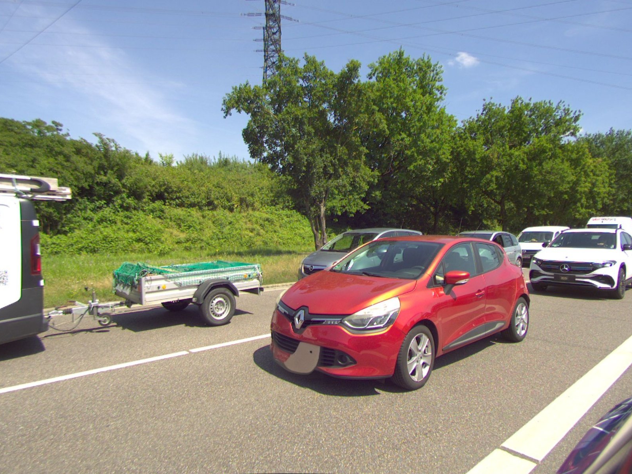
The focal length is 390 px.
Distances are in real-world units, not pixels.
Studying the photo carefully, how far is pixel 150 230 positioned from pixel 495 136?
26347mm

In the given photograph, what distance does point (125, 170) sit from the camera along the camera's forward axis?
66.7 feet

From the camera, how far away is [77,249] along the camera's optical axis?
15.0 m

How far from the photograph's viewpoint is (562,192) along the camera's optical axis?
34.5 metres

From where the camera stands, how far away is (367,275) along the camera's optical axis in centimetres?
433

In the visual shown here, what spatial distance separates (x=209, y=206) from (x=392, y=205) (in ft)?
45.7

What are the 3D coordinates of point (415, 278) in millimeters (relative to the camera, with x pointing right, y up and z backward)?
(1009, -410, -4102)

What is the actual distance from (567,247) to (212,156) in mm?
25166

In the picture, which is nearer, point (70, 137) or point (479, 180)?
point (70, 137)

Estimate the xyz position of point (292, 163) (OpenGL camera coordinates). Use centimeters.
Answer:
(-90, 261, -1438)

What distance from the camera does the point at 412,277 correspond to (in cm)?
411

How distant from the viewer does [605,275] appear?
30.4 feet

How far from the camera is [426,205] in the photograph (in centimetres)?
3910

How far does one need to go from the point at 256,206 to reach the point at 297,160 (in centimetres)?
1375

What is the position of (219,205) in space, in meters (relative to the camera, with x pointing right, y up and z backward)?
(-6.25, 1.94, -24.86)

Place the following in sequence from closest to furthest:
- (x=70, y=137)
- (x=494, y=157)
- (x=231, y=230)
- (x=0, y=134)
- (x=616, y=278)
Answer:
(x=616, y=278) < (x=0, y=134) < (x=70, y=137) < (x=231, y=230) < (x=494, y=157)

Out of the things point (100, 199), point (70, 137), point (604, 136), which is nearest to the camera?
point (70, 137)

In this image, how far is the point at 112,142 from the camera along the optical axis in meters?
18.9

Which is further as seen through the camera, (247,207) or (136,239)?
(247,207)

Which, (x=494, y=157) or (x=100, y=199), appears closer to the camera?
(x=100, y=199)

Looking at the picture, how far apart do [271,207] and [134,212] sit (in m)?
10.5

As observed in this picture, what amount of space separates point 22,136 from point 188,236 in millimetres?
7979

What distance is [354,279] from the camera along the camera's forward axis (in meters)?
4.35
